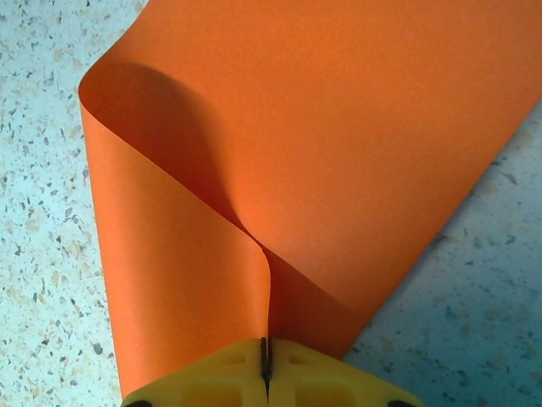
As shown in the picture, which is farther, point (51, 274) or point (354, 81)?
point (51, 274)

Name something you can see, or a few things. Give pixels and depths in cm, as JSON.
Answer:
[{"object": "loose curl", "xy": [340, 109], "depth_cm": 8.6}]

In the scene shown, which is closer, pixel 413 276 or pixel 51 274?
pixel 413 276

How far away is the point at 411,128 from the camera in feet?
0.265

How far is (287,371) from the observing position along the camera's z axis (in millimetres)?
72

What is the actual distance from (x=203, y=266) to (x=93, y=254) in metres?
0.044

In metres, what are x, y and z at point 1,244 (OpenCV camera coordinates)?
(-0.096, 0.015, 0.131)

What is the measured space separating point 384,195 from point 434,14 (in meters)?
0.038

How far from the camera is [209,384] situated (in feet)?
0.226

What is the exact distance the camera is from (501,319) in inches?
3.02

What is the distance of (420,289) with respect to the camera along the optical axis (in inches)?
3.24

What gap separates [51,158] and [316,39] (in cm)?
9.2

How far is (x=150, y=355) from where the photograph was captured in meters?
0.096

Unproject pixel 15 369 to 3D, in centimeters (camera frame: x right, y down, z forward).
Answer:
(-9.0, 5.8, 12.8)

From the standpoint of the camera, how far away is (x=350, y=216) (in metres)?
0.085

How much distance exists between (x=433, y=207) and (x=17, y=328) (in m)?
0.138

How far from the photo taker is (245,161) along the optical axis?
9.5 cm
